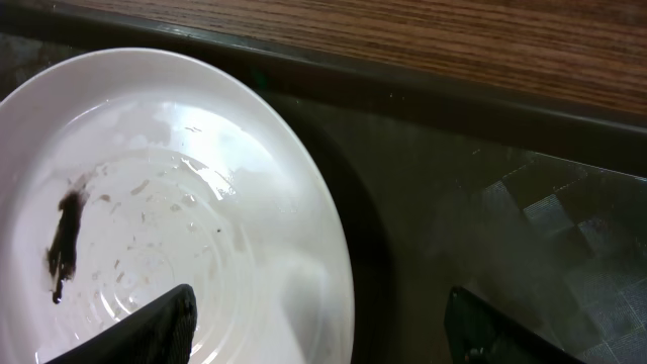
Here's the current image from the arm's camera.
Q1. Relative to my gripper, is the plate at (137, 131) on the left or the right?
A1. left

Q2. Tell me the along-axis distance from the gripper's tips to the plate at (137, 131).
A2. 6.7 cm

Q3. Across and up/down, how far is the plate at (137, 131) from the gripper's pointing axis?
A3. left by 8.1 cm, up by 3.1 cm

